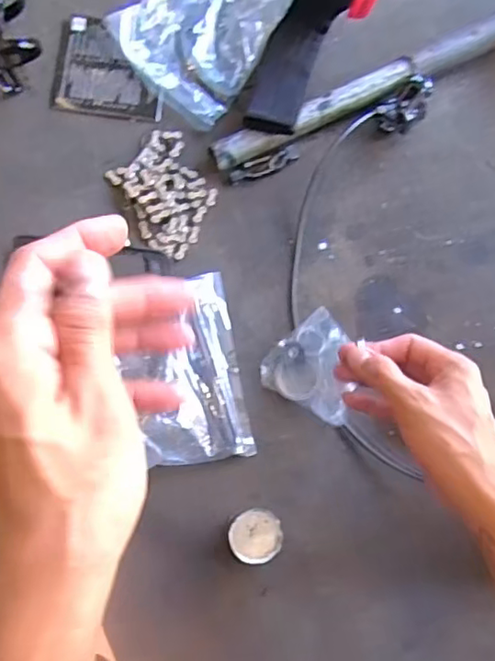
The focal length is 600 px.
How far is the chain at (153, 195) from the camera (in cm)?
68.9
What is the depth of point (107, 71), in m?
0.715
